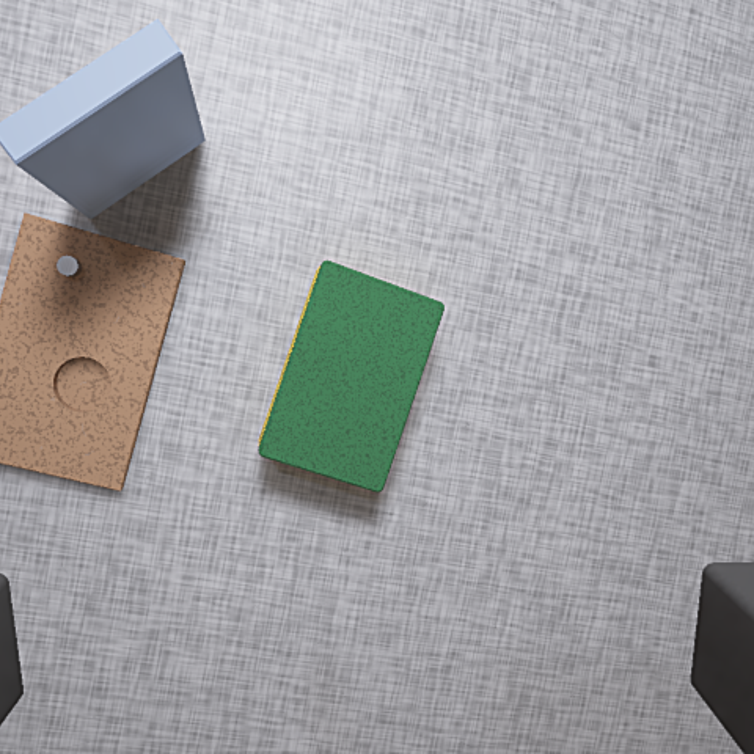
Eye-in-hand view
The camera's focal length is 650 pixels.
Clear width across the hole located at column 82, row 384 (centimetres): 2.5
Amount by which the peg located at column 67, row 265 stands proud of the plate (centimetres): 0.7
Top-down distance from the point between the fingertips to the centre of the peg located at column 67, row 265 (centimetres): 12.2
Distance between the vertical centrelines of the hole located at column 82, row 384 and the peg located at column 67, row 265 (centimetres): 5.2
